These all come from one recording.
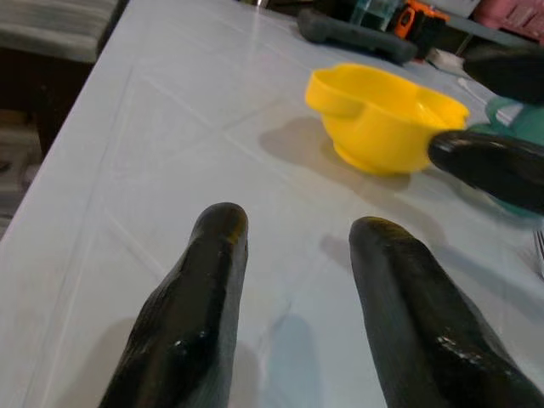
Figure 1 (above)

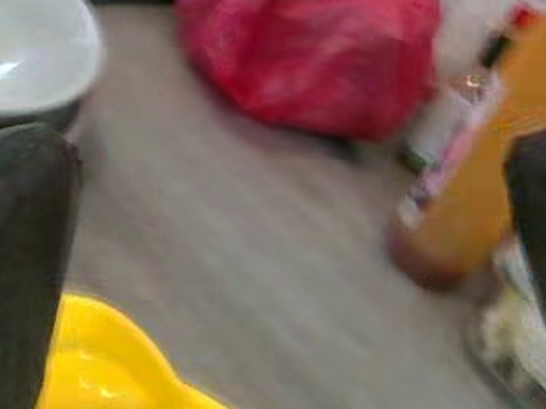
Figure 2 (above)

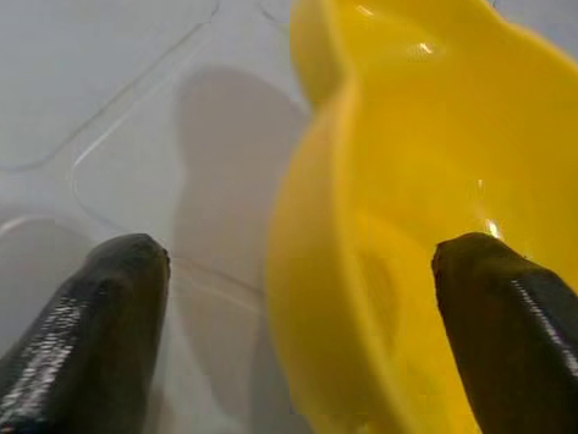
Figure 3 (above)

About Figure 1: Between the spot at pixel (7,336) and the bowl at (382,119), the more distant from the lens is the bowl at (382,119).
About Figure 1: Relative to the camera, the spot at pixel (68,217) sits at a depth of 15.4 cm.
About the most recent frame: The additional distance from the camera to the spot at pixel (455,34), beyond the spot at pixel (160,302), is 5.1 cm.
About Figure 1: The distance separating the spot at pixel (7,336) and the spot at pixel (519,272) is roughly 27.2 cm.
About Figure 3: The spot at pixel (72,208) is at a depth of 10.8 cm.
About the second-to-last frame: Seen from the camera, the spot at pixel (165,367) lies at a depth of 19.1 cm.
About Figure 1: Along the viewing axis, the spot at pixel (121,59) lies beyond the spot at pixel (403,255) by 22.4 cm.
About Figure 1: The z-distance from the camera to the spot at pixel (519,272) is 22.3 cm.
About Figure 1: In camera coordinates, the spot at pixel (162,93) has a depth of 27.1 cm.
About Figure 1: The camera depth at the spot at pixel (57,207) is 15.6 cm.
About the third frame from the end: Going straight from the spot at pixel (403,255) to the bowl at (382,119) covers 15.7 cm.
